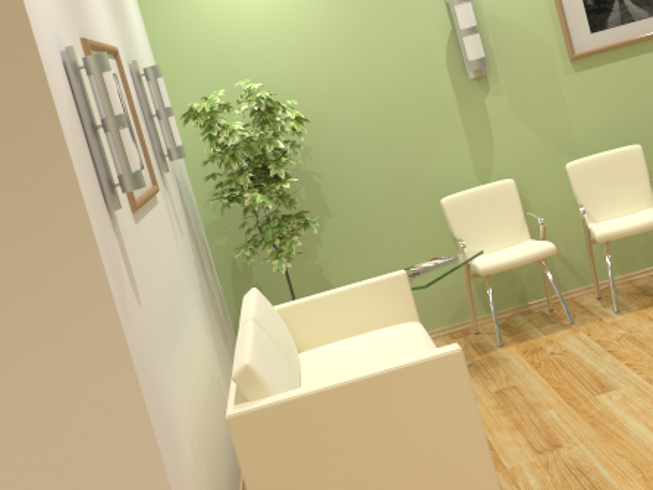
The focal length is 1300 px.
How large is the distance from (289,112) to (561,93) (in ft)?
6.02

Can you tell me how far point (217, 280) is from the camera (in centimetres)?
816

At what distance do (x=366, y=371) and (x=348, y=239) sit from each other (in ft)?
11.9

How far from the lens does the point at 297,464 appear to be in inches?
183

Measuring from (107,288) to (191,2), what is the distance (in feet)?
14.0

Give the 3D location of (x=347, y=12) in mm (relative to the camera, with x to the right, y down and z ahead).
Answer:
(130, -1450, 8089)

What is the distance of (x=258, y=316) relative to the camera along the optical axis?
19.0ft

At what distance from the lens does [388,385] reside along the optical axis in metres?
4.62

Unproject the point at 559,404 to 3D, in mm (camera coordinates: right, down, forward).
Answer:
(1115, 760, 6182)

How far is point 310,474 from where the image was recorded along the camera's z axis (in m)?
4.65

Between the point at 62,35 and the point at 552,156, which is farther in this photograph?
the point at 552,156

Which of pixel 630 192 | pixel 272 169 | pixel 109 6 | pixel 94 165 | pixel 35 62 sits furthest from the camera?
pixel 630 192

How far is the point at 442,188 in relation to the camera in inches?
324

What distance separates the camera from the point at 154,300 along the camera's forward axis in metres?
5.05

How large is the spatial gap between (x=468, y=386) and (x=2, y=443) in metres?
1.60

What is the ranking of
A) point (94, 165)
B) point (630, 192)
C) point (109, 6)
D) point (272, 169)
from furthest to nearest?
point (630, 192), point (272, 169), point (109, 6), point (94, 165)

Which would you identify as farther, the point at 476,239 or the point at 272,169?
the point at 476,239

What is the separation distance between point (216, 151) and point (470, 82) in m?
1.80

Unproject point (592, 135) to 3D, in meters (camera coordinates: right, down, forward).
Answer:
(1.70, -0.70, 8.24)

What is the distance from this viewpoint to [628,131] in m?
8.24

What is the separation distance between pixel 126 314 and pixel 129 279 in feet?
0.98

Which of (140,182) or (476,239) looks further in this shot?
(476,239)

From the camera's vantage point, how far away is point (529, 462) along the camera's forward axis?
18.0ft
